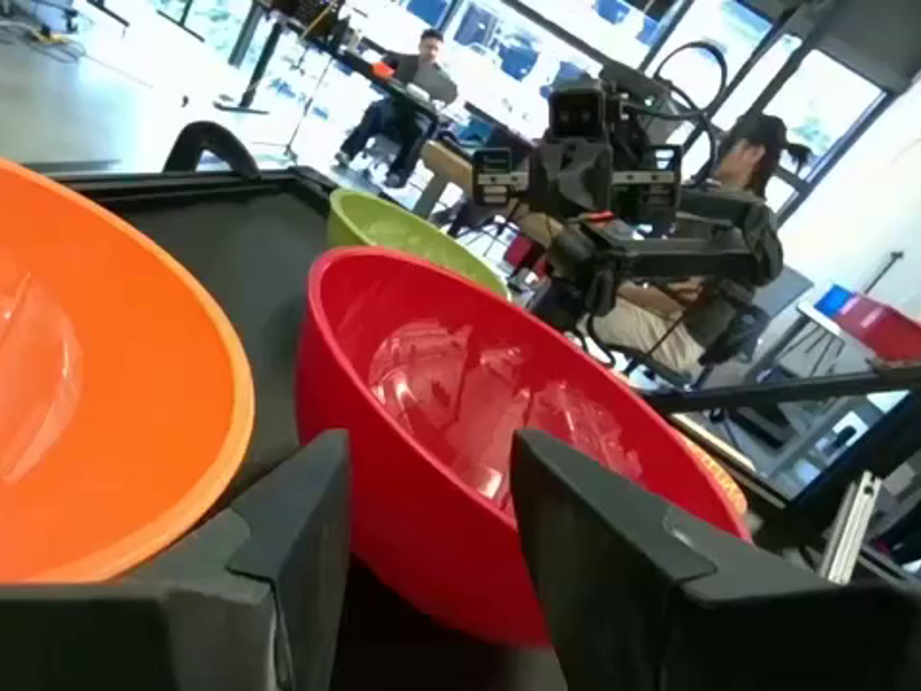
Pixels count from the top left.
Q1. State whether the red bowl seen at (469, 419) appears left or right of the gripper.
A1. Right, that's it.

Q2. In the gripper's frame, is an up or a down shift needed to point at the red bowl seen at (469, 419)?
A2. You'd move down.

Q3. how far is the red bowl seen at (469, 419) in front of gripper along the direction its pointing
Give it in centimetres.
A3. 27.7 centimetres ahead.

